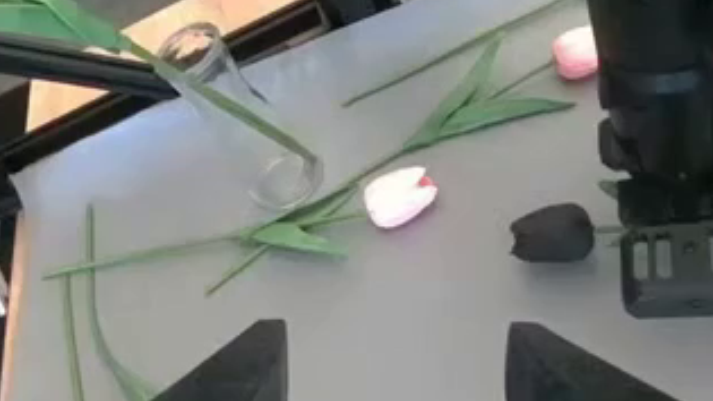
Question: From the camera's view, which of right or left makes the statement 'the pink tulip seen at (399, 195) lies to the ___ of the black tulip seen at (553, 236)' true?
Answer: Left

Question: If the gripper were directly over the black tulip seen at (553, 236) but should be over the pink tulip seen at (399, 195), which way should it shift to correct the error, right or left?
Answer: Left

